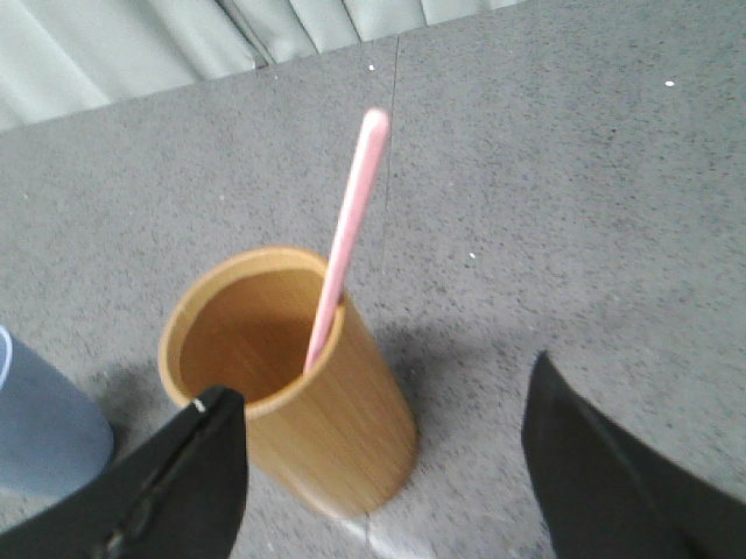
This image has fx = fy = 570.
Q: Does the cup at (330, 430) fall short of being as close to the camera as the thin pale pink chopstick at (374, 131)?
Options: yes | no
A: yes
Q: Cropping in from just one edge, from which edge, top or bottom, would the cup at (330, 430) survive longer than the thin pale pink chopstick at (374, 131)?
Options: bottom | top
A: top
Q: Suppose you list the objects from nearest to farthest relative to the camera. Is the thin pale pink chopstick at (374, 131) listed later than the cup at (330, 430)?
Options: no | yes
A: no
